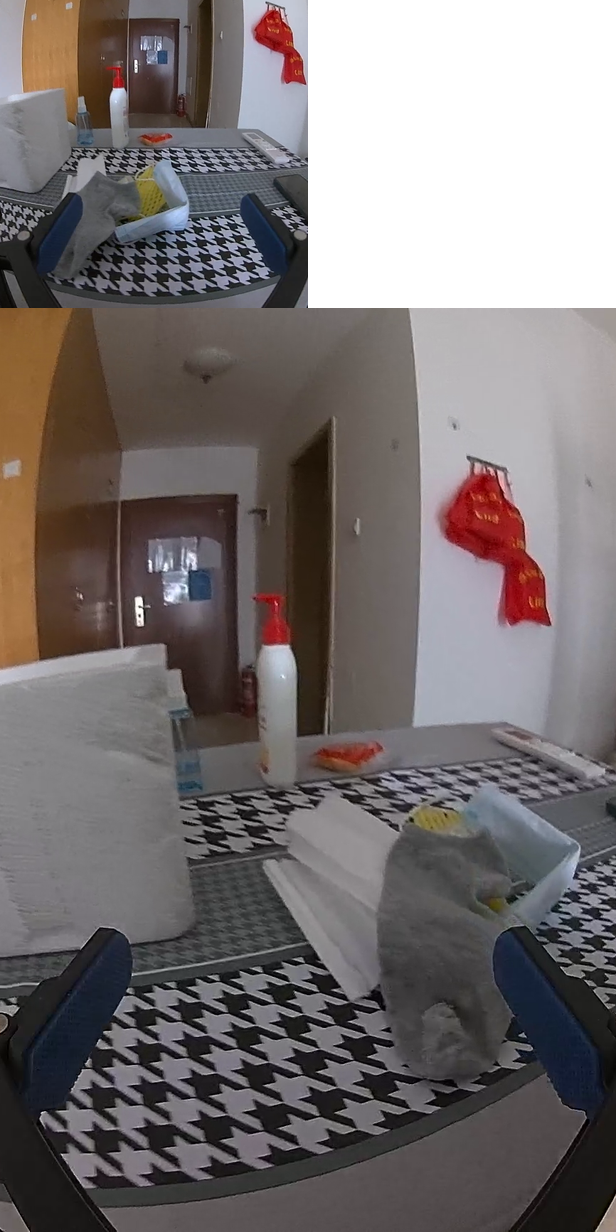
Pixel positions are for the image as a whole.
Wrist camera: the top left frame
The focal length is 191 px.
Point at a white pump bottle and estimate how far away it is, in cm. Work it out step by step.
Location: (119, 118)
Edge pixels: (116, 65), (120, 148)
Span in pixels = √((120 − 116)² + (148 − 65)²) = 83 px
True span ≈ 20.3 cm
Distance = focal length × true span ÷ span in pixels = 191 × 20.3 ÷ 83 = 46.7 cm
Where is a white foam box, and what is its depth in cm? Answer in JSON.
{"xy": [18, 139], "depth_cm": 23.6}
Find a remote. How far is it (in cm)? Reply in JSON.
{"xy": [265, 146], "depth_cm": 44.4}
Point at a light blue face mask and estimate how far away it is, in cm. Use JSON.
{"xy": [161, 220], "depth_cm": 19.9}
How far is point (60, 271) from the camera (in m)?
0.143
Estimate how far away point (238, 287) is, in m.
0.140
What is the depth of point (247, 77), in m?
1.281
